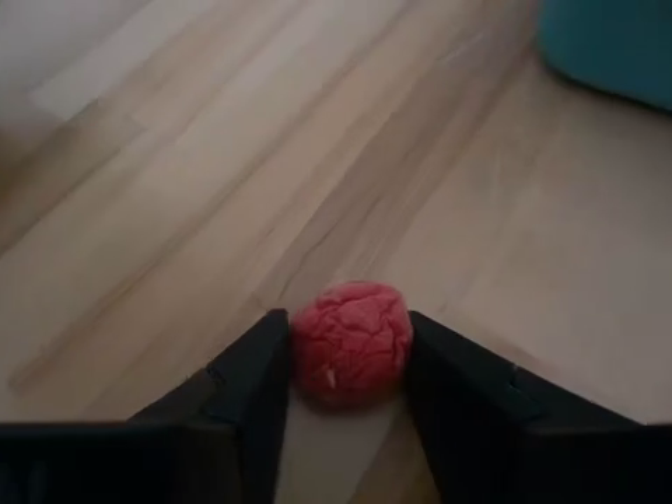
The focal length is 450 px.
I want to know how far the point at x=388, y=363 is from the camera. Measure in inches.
Roughly 3.8in.

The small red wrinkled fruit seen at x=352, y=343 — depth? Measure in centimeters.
Roughly 9.4cm.

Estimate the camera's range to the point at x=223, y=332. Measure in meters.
Roughly 0.114m.

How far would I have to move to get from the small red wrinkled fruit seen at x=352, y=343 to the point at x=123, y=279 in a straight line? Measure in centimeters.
Roughly 6.7cm.

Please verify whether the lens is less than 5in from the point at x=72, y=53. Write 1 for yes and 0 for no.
0

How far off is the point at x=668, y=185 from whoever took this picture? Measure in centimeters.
Roughly 14.2cm.

